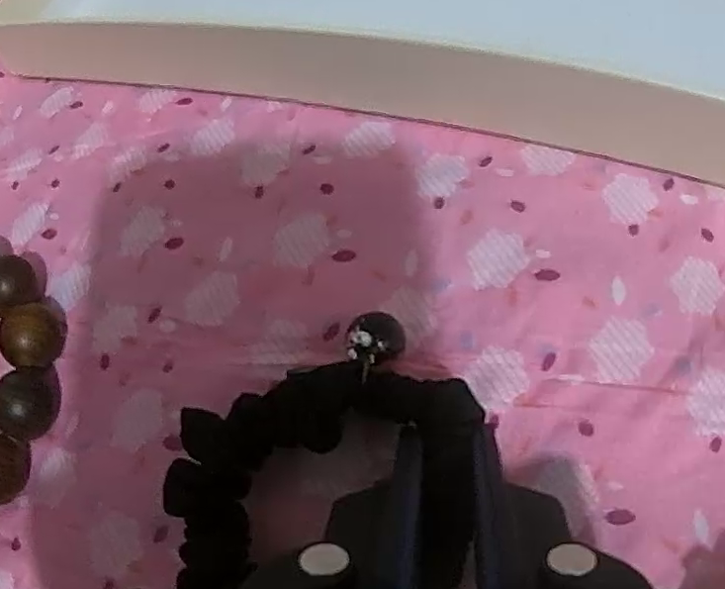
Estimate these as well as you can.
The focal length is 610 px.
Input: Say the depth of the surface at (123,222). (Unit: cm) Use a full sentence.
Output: From the lens, the surface at (123,222) is about 17.8 centimetres away.
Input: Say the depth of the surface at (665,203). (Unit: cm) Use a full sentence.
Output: From the lens, the surface at (665,203) is about 14.9 centimetres away.
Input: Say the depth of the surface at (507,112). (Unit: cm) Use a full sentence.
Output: From the lens, the surface at (507,112) is about 15.8 centimetres away.
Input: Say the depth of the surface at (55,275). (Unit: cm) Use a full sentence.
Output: From the lens, the surface at (55,275) is about 17.3 centimetres away.
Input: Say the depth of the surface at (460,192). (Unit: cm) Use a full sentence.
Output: From the lens, the surface at (460,192) is about 16.1 centimetres away.
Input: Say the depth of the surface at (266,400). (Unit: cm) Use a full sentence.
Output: From the lens, the surface at (266,400) is about 13.3 centimetres away.
